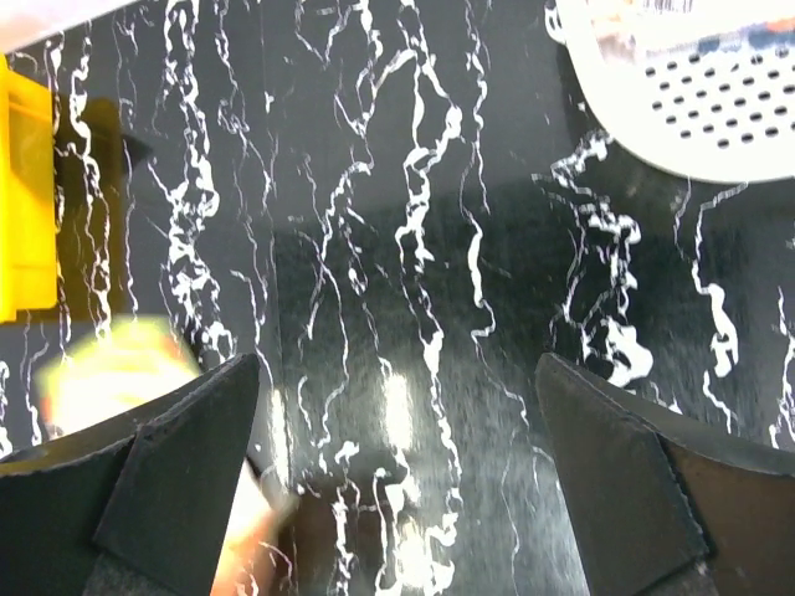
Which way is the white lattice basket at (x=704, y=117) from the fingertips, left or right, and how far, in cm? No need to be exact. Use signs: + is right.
+18
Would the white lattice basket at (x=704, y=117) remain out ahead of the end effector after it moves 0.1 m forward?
Yes
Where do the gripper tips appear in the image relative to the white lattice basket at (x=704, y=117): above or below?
Below
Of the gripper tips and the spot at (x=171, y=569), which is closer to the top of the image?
The gripper tips
